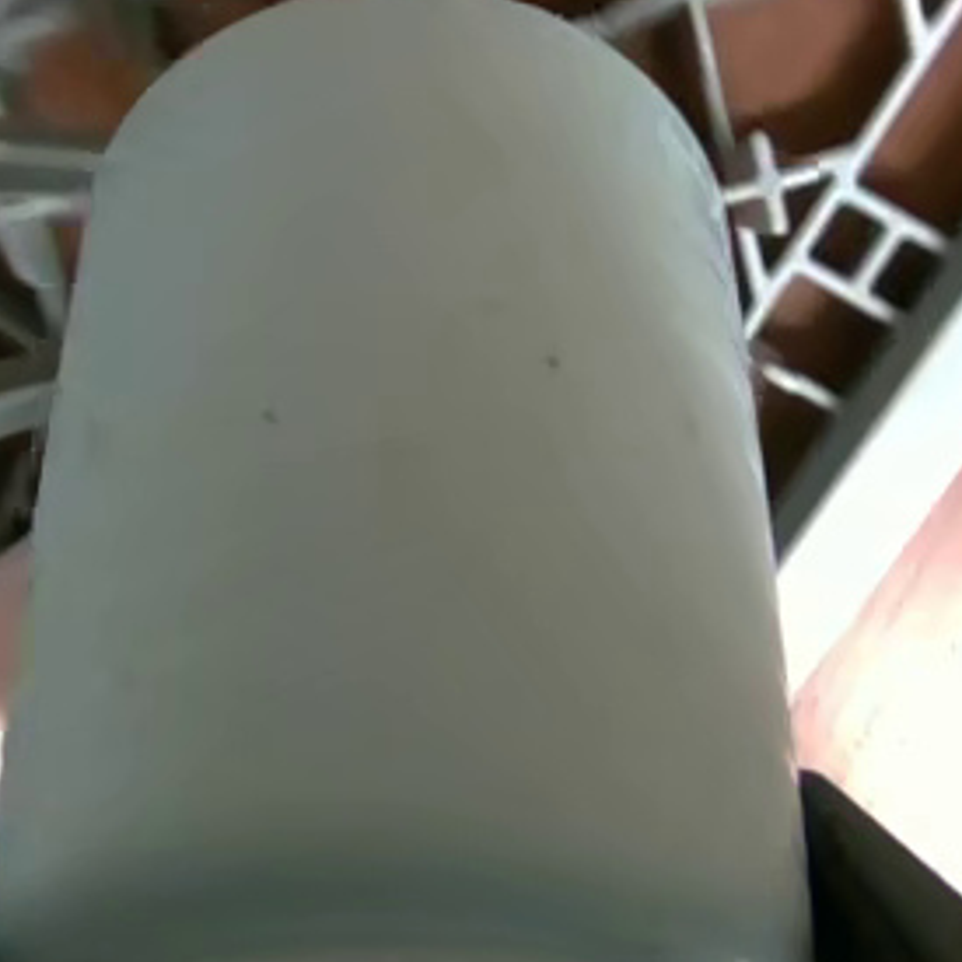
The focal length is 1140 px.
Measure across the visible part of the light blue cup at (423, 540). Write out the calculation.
Actual size ~ 5.8 cm
Endpoints: (33, 540), (771, 540)
Size in the image = 771 - 33 = 738 px
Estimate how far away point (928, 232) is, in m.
0.212
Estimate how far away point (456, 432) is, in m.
0.078
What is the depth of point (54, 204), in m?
0.247
